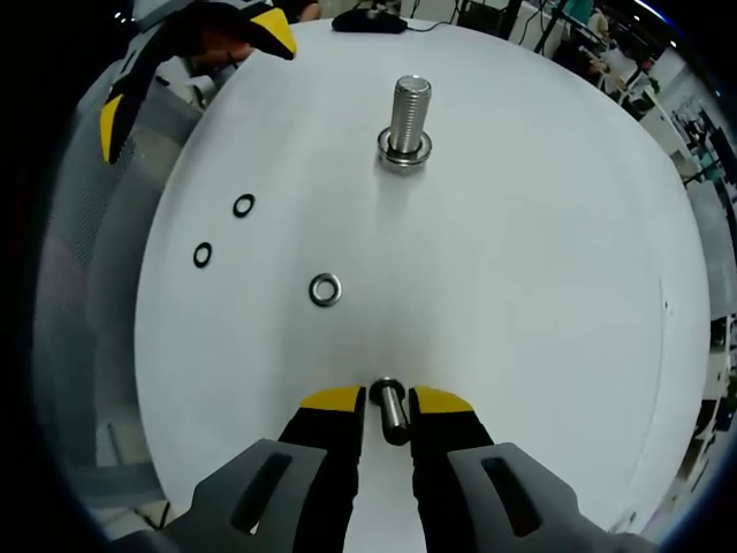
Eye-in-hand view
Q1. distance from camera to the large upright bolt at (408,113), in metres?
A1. 0.11

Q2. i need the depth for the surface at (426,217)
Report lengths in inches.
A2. 6

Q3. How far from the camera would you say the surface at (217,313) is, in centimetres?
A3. 14

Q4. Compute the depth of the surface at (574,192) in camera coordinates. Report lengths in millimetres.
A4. 157

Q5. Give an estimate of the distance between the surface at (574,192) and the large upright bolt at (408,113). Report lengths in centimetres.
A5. 17

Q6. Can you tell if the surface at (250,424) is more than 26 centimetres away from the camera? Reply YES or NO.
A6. NO.

